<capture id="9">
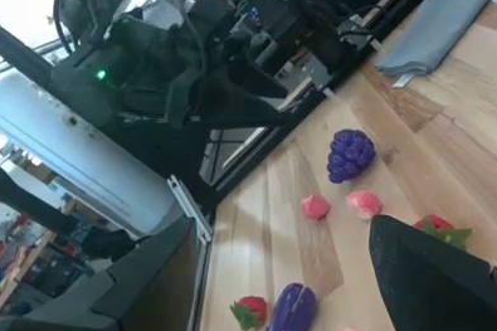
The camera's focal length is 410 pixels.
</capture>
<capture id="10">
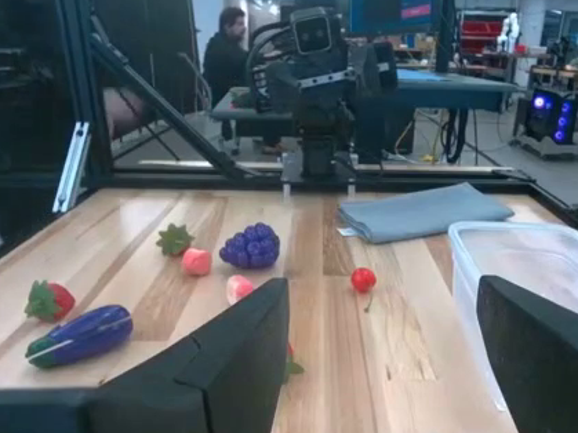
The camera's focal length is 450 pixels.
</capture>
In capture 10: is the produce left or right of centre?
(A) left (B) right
A
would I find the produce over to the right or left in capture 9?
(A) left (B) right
B
